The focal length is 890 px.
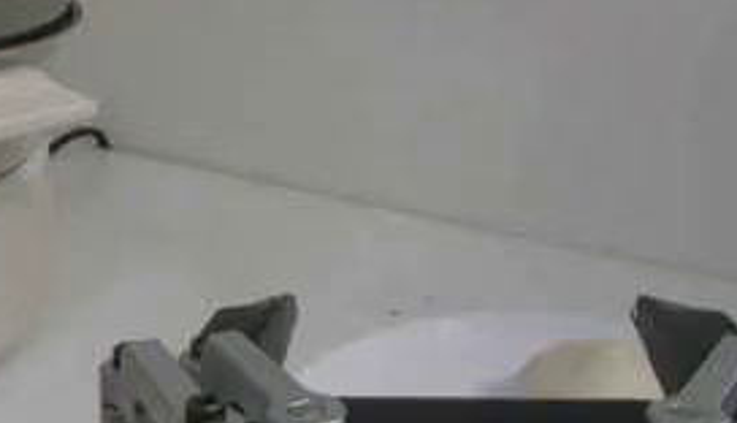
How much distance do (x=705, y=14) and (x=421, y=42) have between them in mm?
183

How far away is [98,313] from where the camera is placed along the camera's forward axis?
45.9 centimetres

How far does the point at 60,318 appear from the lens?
0.45 m

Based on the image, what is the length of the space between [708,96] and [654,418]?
1.418ft

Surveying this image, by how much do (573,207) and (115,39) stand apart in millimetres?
354

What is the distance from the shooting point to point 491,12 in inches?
22.24

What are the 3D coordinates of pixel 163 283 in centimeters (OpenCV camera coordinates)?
(-11.0, 3.7, 49.7)

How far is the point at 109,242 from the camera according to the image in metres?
0.53

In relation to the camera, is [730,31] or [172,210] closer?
[730,31]

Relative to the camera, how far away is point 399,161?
24.38 inches

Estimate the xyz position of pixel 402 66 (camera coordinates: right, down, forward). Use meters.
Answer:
(0.024, -0.099, 0.596)

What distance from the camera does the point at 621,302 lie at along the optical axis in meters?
0.54

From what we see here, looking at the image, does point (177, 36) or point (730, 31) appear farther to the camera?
point (177, 36)

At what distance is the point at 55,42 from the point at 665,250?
40.2 centimetres

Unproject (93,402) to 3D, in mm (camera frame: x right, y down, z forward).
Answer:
(-114, 78, 390)

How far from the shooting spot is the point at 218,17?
2.058ft

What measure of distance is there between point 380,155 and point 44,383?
289 mm

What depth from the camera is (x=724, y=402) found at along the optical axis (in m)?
0.16

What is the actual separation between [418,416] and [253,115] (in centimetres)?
49.5

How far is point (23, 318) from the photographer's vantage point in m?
0.41
